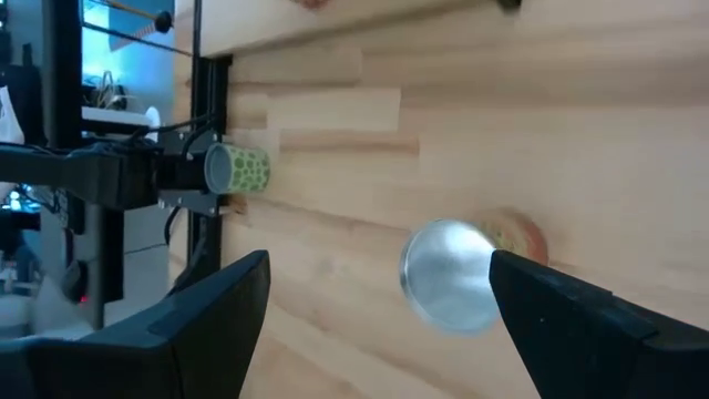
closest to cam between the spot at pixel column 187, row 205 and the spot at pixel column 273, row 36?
the spot at pixel column 273, row 36

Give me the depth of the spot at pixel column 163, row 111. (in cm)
254 cm

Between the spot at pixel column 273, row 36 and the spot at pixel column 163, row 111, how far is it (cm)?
253 cm

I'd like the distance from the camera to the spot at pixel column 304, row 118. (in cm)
43 cm

